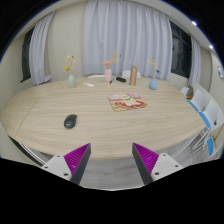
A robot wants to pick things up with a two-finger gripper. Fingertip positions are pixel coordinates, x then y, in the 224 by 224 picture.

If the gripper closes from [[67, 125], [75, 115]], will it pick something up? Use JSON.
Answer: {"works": false, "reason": "finger_hits_object"}

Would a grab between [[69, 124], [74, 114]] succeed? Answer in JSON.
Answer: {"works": false, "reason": "finger_hits_object"}

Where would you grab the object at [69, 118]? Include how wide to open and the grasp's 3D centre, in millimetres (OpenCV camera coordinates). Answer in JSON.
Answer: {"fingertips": [[63, 126], [76, 125]], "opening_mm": 74, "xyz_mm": [-217, 72, 407]}

